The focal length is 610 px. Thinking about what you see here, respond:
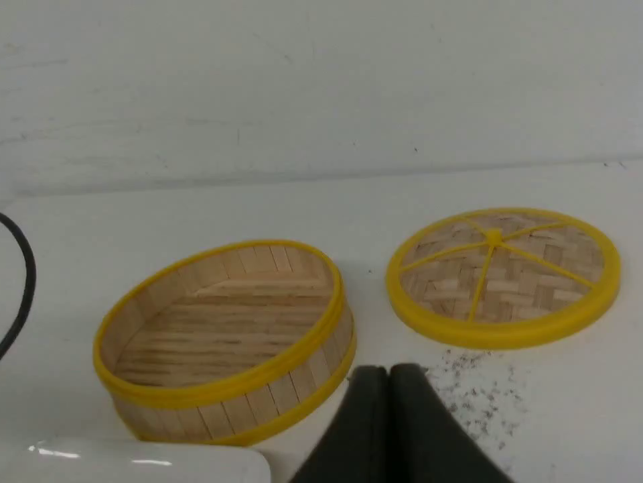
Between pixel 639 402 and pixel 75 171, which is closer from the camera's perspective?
pixel 639 402

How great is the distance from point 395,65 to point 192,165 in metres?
0.367

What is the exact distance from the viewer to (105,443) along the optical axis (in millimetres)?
489

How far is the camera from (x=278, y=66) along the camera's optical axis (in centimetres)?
85.9

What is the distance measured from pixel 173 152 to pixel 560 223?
61.7 centimetres

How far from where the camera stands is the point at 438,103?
82.7 centimetres

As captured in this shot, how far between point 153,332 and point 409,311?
243 millimetres

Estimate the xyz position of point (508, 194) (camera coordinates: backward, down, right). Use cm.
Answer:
(-76.7, -6.0, 23.8)

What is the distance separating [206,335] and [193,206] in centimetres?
40.4

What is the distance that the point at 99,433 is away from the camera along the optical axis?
531mm

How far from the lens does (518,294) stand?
0.536 metres

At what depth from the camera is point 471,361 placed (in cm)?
51.2

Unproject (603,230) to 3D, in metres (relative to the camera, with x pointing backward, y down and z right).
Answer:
(-0.646, -0.012, 0.305)

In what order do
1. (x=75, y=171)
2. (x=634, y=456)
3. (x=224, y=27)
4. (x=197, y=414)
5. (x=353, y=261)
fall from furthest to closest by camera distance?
1. (x=75, y=171)
2. (x=224, y=27)
3. (x=353, y=261)
4. (x=197, y=414)
5. (x=634, y=456)

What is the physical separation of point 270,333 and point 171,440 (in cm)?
12.2

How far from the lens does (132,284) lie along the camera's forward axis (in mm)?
754

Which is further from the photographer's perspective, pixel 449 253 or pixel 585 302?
pixel 449 253

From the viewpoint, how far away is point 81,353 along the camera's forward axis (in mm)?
647

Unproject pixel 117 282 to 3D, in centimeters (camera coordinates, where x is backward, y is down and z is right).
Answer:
(-76.8, 5.1, -25.3)

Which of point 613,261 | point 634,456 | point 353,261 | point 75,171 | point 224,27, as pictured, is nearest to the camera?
point 634,456

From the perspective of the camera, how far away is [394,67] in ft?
2.680

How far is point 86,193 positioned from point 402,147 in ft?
1.889
